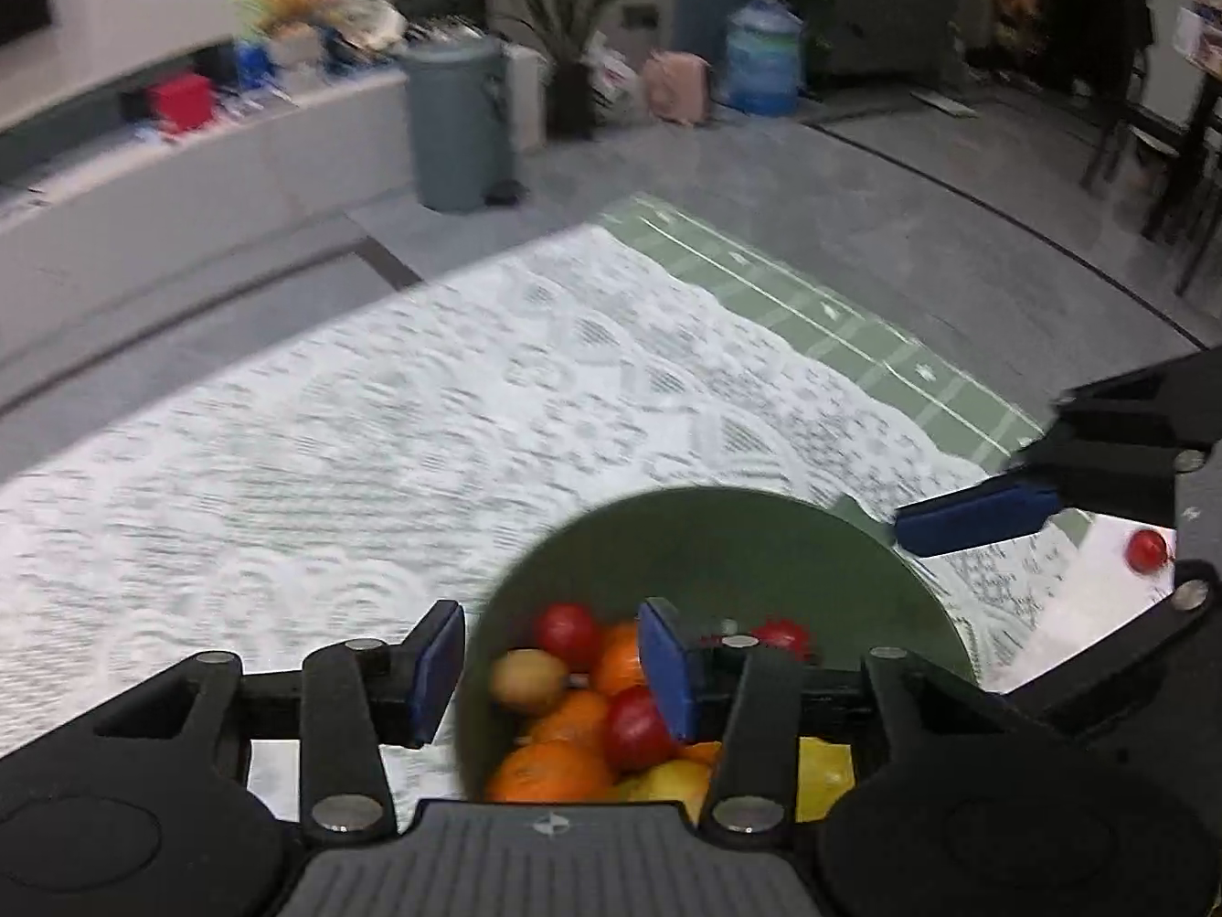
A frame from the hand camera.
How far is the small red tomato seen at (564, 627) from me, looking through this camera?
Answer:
26.2 centimetres
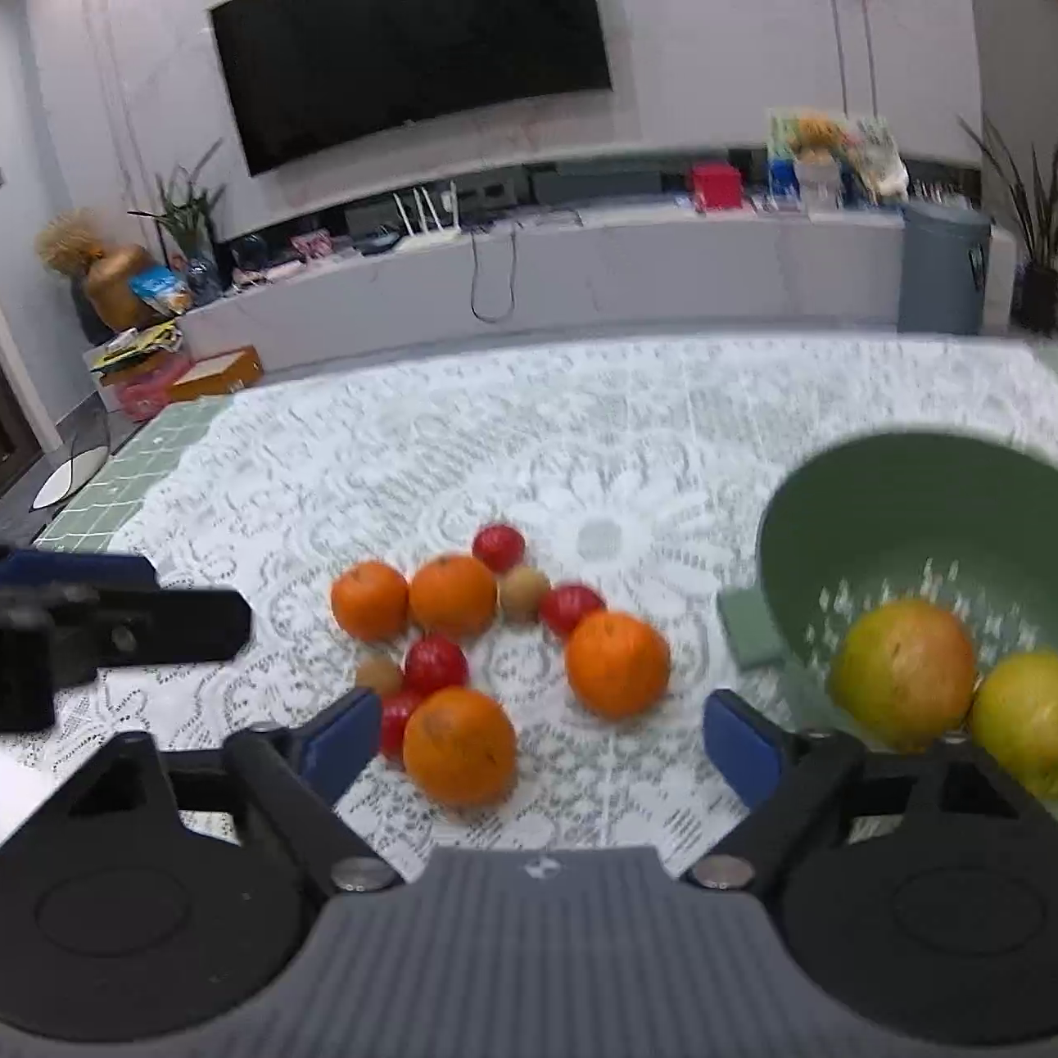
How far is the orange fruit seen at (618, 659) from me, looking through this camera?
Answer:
24.3 centimetres
